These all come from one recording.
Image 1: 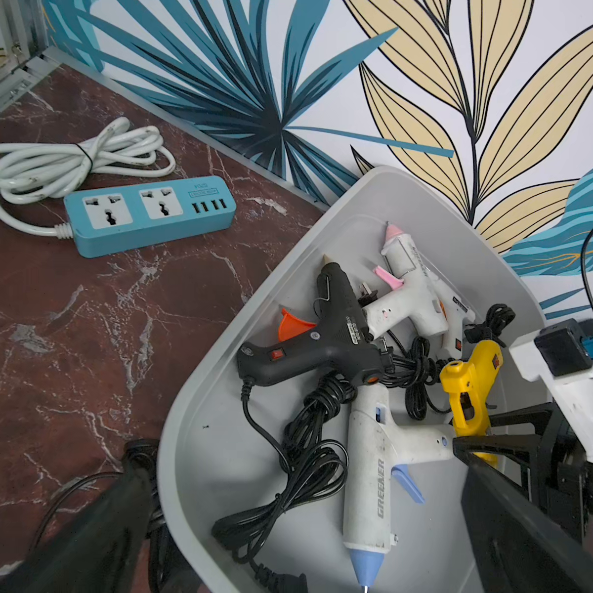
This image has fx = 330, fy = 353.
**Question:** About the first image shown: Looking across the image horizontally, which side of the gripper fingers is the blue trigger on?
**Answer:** right

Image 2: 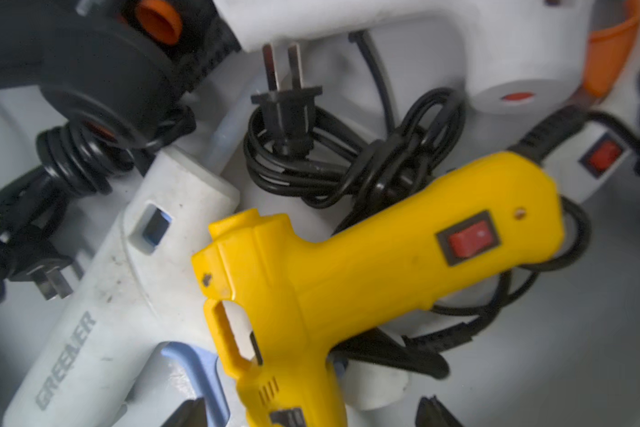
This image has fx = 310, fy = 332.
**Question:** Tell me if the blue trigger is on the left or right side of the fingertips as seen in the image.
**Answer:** left

